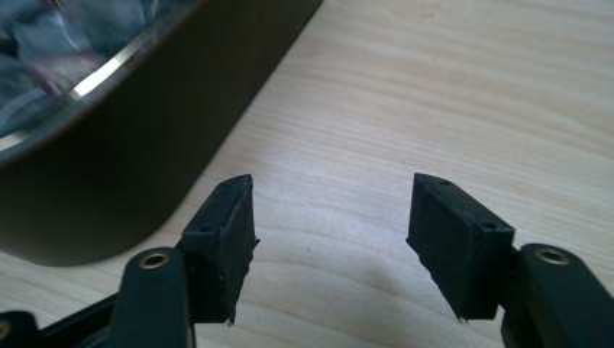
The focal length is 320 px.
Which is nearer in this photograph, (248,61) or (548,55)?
(248,61)

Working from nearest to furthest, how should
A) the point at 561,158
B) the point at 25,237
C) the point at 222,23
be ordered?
1. the point at 25,237
2. the point at 222,23
3. the point at 561,158

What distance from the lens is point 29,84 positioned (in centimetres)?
9.6

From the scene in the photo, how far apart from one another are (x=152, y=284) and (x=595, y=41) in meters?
0.267

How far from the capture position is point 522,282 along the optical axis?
0.062 meters

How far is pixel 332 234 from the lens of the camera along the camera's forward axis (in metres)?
0.129

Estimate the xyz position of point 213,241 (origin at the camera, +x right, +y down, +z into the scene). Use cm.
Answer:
(-1.9, 1.4, 6.6)

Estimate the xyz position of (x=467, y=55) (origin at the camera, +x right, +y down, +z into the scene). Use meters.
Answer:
(0.096, -0.071, 0.187)

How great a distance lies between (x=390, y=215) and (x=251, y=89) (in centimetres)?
9.2

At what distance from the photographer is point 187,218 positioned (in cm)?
13.3

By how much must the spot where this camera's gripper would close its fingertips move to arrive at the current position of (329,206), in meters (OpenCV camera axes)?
(0.001, 0.008, 0.024)

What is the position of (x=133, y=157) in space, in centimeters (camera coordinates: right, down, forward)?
(-5.6, -0.5, 10.2)

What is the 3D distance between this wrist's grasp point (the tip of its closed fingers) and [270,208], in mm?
35

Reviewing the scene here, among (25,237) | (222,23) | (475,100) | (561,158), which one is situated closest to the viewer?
(25,237)

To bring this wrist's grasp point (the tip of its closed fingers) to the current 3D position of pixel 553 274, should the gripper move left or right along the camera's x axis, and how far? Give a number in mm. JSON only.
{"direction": "right", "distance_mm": 37}

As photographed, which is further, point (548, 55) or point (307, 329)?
point (548, 55)

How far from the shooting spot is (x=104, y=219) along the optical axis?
10.7cm

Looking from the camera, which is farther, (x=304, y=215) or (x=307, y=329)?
(x=304, y=215)

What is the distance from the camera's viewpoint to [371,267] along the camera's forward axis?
122 millimetres

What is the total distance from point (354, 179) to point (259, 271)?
2.26 inches

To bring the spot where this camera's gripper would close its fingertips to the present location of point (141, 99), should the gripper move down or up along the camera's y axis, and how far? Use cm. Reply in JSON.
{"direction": "up", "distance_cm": 3.0}

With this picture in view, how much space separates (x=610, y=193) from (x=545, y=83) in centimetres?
7.0

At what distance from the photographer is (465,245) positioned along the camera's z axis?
7.0 centimetres

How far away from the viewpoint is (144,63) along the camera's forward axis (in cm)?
9.3

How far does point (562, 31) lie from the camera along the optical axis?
0.199 m

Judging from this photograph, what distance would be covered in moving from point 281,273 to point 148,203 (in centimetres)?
5.7
